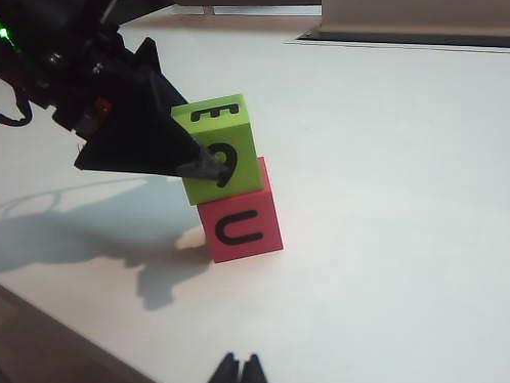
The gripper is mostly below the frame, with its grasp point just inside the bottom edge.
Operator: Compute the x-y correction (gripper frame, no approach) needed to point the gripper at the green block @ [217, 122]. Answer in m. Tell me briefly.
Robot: The gripper should go 0.038 m left and 0.032 m down.
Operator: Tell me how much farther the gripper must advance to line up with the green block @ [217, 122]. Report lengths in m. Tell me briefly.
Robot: The green block @ [217, 122] is 0.204 m ahead.
